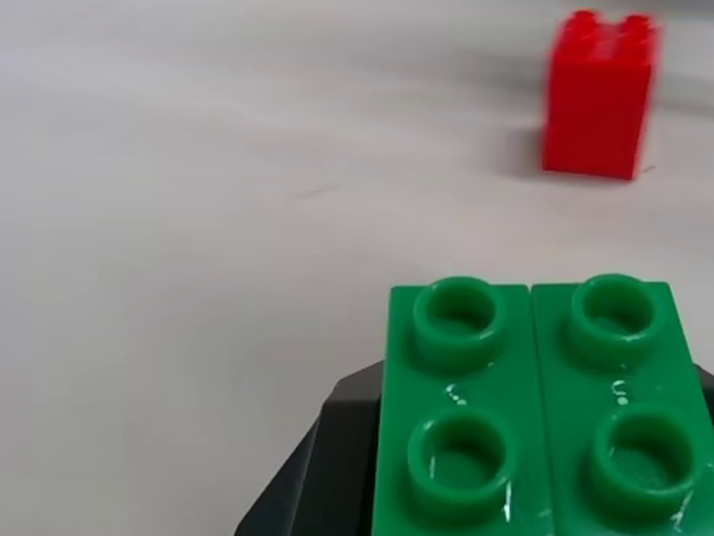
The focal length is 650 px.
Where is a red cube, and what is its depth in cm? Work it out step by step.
Location: (601, 71)
Endpoints: (588, 175), (607, 25)
Apparent span = √((607 − 588)² + (175 − 25)²) = 151 px
Real span ≈ 4.3 cm
Depth = focal length × real span ÷ apparent span = 650 × 4.3 ÷ 151 = 18.5 cm
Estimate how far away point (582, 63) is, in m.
0.178
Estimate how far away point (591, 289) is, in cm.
7.1
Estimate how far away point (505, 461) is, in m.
0.060
